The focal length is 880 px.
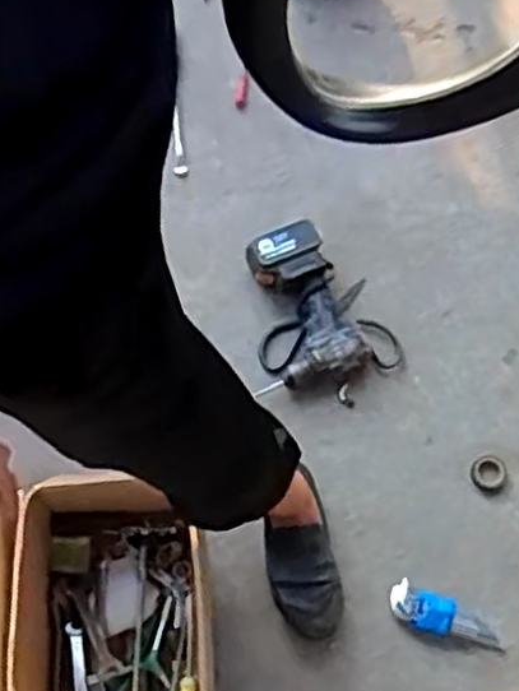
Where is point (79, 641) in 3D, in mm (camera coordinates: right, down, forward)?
(-242, 399, 1170)

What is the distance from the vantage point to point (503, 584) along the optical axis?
4.047 feet

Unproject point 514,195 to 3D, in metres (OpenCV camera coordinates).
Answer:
(0.423, -0.246, 1.472)

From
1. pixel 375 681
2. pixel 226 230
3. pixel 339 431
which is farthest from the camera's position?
pixel 226 230

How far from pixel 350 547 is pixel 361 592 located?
0.217 ft

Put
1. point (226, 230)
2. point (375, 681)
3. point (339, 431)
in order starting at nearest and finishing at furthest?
point (375, 681)
point (339, 431)
point (226, 230)

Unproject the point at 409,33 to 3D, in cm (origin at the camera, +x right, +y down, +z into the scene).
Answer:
(26.6, -54.6, 159.1)

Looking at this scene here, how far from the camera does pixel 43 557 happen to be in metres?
1.186

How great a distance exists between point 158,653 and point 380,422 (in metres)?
0.469

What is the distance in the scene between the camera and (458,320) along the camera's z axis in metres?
1.396

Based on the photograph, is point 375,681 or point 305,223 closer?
point 375,681

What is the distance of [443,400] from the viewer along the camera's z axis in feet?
4.424

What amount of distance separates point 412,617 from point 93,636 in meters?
0.442

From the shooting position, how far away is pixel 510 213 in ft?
4.771

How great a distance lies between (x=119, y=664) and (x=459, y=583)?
0.487 metres

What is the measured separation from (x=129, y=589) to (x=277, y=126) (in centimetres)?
79.0

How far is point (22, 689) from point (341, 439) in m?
0.566

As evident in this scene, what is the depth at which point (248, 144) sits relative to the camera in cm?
150.7

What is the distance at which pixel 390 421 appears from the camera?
133.9 cm

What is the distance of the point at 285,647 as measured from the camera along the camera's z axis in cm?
121.9

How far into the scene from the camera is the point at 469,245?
144.0 cm

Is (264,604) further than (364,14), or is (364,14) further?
(364,14)

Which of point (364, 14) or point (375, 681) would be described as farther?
point (364, 14)
